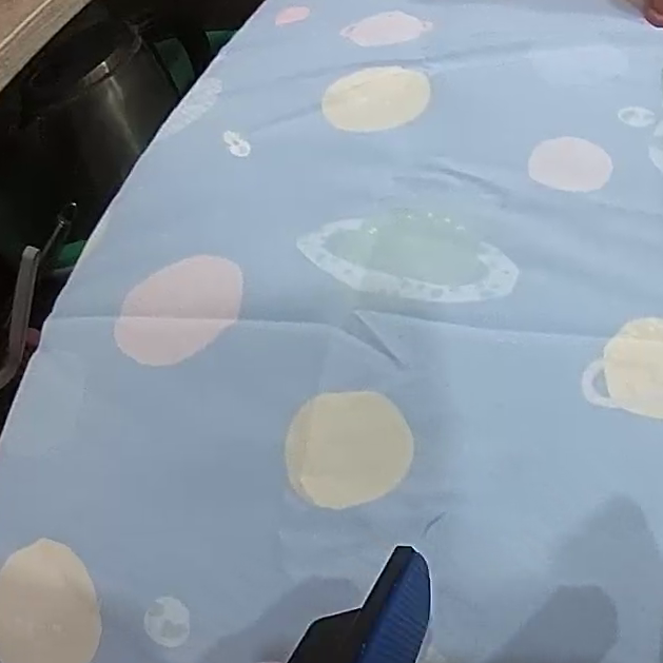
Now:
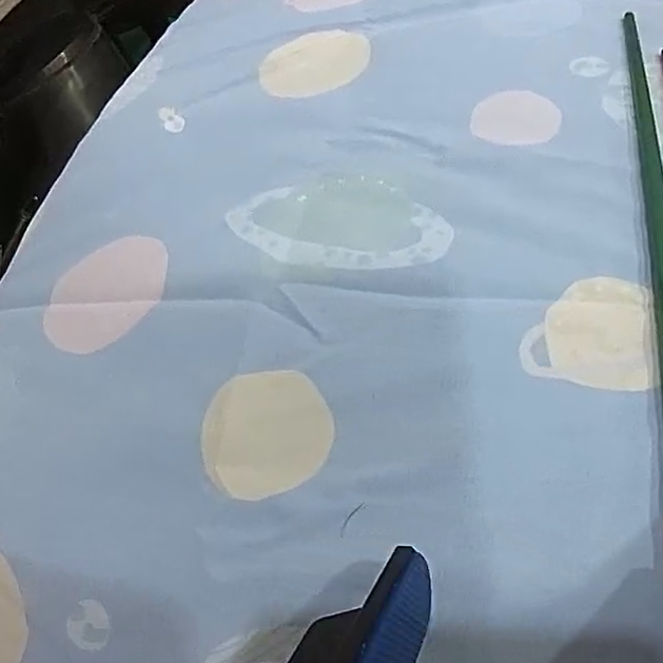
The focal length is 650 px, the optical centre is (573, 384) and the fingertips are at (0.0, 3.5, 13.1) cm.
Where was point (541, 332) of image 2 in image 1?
[600, 366]
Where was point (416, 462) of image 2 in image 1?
[489, 479]
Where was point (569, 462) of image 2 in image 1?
[625, 482]
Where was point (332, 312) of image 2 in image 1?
[408, 339]
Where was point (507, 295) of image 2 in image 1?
[570, 331]
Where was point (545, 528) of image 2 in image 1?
[603, 540]
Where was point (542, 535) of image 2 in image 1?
[598, 546]
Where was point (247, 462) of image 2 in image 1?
[330, 473]
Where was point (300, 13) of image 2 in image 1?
[358, 46]
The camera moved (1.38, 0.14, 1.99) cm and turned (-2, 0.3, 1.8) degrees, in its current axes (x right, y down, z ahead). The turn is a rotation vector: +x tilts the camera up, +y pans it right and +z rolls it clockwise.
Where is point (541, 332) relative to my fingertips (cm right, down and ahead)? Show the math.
Match in image 1: (600, 366)
Lens distortion: small
With the camera's turn undone = (600, 366) rotated by (2, -0.3, -1.8) degrees = (596, 342)
Shift in x = 596 − 541 = 55 px
Pixels from centre = 596 − 573 = 23 px
Depth = (focal length × move right − pixels from centre × move ahead) / shift = (650 × 1.38 − 23 × 1.99) / 55 = (897 − 45.77) / 55 = 851.23 / 55 = 15.5 cm
Right of the camera = (x − centre x) × depth / focal length = (541 − 573) × 15.5 / 650 = -0.8 cm
Down from the camera = (y − centre y) × depth / focal length = (332 − 384) × 15.5 / 650 = -1.2 cm
From the fingertips = (right, down, depth) − fingertips = (-0.8, -1.2, 15.5) − (0.0, 3.5, 13.1) = (-0.8, -4.7, 2.4) cm
Is that point where the fingertips would close? no
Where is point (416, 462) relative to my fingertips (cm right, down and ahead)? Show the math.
Match in image 1: (489, 479)
Lens distortion: small
With the camera's turn undone = (489, 479) rotated by (2, -0.3, -1.8) degrees = (489, 459)
Shift in x = 489 − 416 = 73 px
Pixels from centre = 489 − 573 = -84 px
Depth = (focal length × move right − pixels from centre × move ahead) / shift = (650 × 1.38 − (-84) × 1.99) / 73 = (897 − (-167.16)) / 73 = 1064.16 / 73 = 14.6 cm
Right of the camera = (x − centre x) × depth / focal length = (416 − 573) × 14.6 / 650 = -3.5 cm
Down from the camera = (y − centre y) × depth / focal length = (462 − 384) × 14.6 / 650 = 1.8 cm
From the fingertips = (right, down, depth) − fingertips = (-3.5, 1.8, 14.6) − (0.0, 3.5, 13.1) = (-3.5, -1.7, 1.5) cm
Is that point where the fingertips would close? no
